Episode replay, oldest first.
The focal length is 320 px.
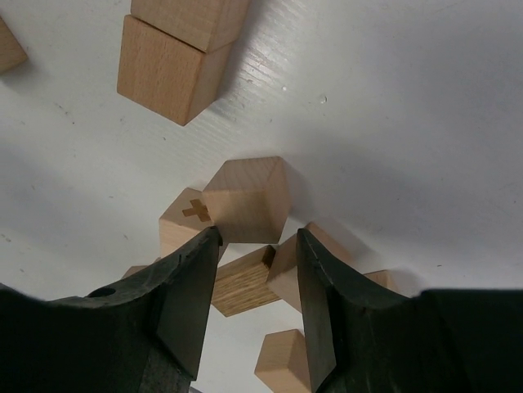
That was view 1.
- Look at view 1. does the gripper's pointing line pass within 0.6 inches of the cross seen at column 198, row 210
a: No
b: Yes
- a
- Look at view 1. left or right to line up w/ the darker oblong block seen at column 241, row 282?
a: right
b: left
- b
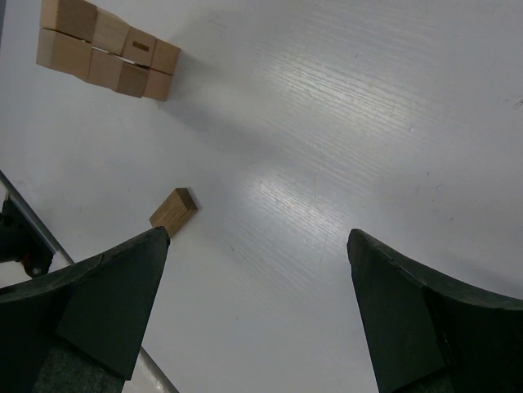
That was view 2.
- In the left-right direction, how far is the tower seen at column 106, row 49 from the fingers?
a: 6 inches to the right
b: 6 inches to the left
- b
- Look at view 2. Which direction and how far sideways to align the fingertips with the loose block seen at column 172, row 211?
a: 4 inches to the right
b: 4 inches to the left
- b
